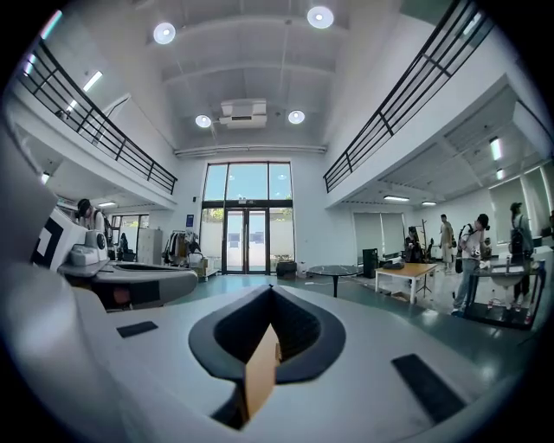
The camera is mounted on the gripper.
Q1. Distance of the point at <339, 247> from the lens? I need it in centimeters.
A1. 405.5 centimeters from the camera.

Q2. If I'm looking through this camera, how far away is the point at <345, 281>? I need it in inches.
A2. Looks like 125.7 inches.

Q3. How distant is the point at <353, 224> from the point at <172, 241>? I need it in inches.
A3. Roughly 234.9 inches in a straight line.

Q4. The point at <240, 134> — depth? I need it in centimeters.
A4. It's about 438.9 centimeters away.

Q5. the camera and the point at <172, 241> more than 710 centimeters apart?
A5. no

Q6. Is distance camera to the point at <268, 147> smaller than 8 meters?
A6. yes

